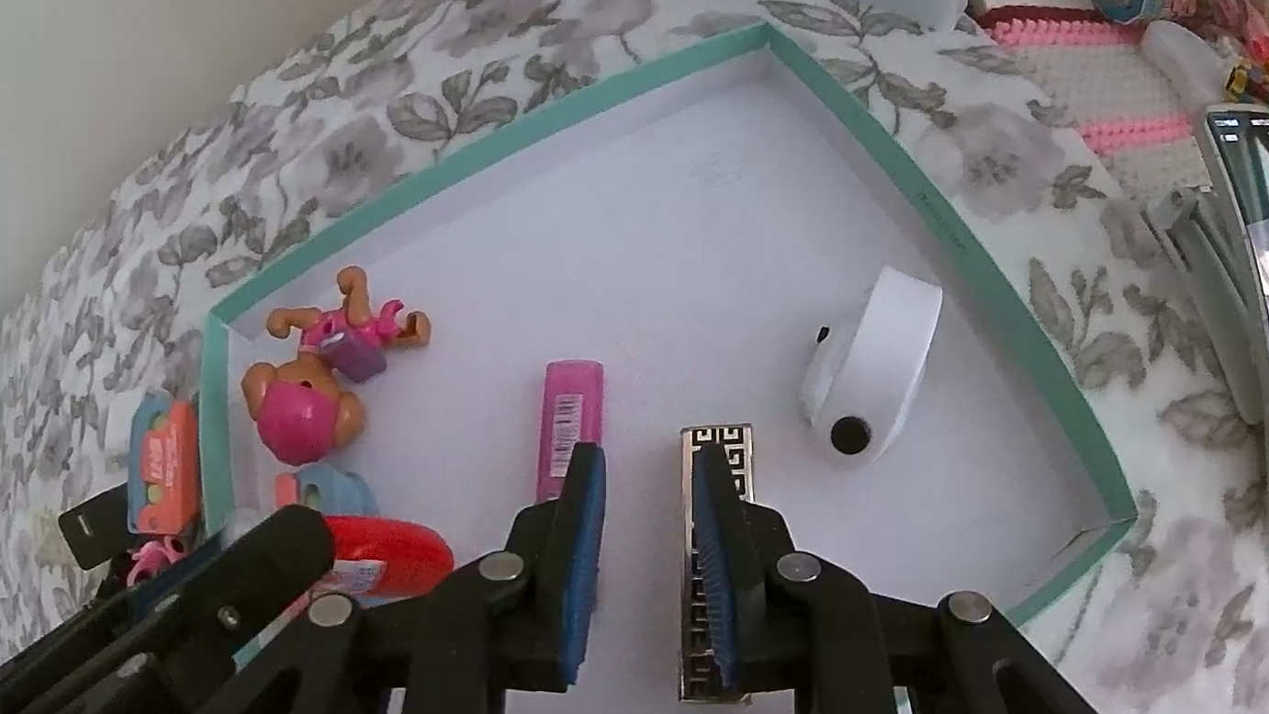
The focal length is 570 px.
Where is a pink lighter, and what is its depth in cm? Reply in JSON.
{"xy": [573, 383], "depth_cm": 18.1}
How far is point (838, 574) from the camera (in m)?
0.079
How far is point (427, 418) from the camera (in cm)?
19.8
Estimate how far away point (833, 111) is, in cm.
20.5
